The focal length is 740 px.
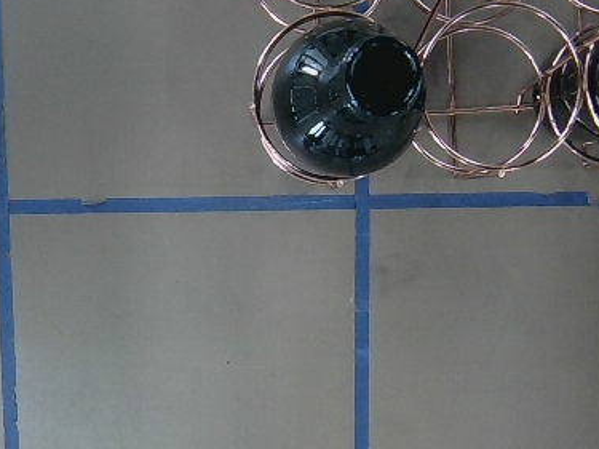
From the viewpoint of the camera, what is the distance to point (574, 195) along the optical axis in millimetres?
507

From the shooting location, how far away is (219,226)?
50.2cm

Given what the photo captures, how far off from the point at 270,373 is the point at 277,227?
101mm

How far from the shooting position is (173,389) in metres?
0.505

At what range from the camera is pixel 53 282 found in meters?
0.501

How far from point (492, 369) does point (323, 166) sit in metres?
0.239

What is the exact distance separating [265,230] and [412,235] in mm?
100

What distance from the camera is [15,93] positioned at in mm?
496

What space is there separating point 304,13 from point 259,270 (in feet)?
0.568

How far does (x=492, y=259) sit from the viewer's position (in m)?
0.507

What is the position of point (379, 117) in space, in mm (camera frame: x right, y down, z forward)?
(27, -35, 250)

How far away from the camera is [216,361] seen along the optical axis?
505 millimetres

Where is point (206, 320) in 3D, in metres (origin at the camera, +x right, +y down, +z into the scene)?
(-0.064, 0.066, 0.504)

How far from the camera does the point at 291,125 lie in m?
0.338

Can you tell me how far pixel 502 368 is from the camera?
1.672 ft

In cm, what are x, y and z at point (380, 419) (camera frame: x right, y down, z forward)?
(5.7, 13.6, 50.8)

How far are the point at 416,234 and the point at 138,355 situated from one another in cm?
20.8

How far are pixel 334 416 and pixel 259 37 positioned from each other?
262 millimetres
